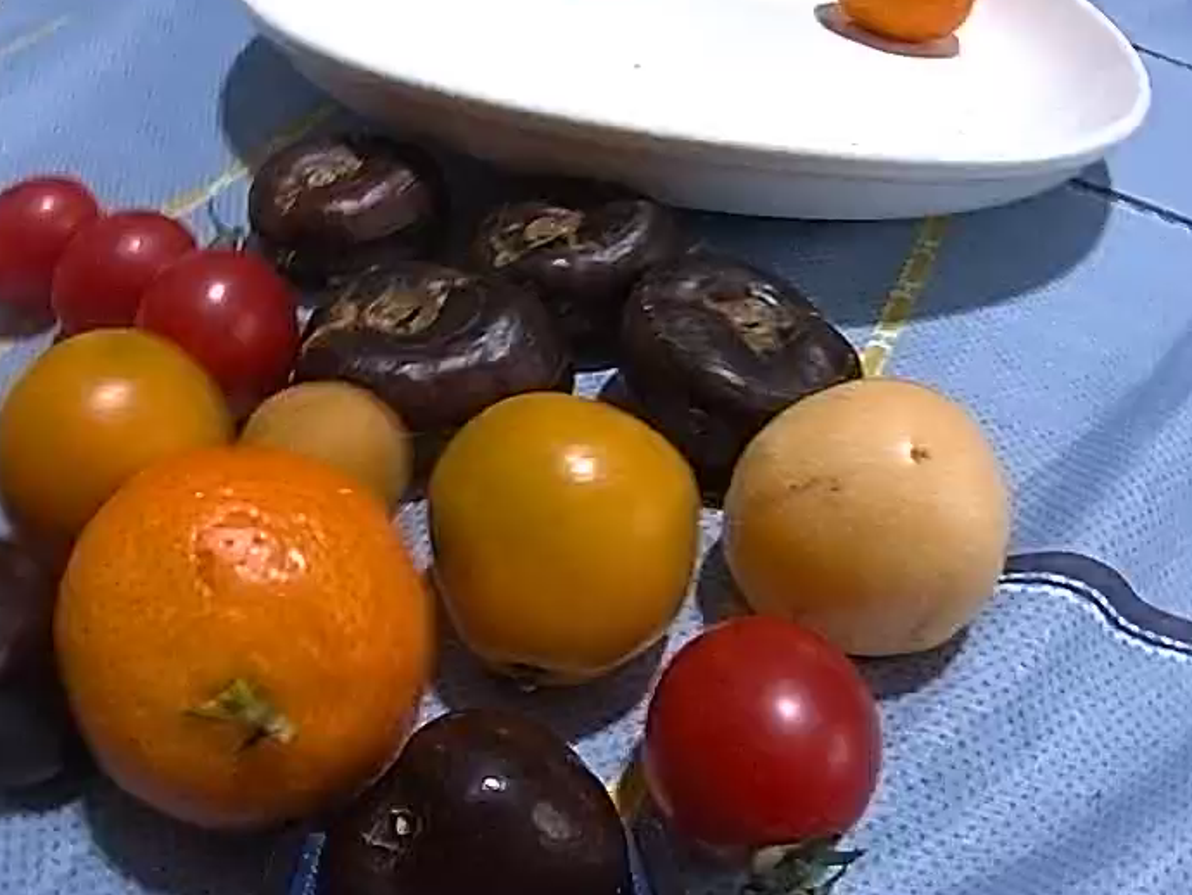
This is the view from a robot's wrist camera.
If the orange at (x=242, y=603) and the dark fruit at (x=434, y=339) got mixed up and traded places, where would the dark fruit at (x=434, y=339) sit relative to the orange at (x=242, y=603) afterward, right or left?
left

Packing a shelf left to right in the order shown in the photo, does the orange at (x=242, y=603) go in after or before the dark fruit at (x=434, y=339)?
before

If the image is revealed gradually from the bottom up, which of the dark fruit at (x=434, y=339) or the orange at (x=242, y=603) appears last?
the dark fruit

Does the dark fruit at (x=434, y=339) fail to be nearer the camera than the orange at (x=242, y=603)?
yes

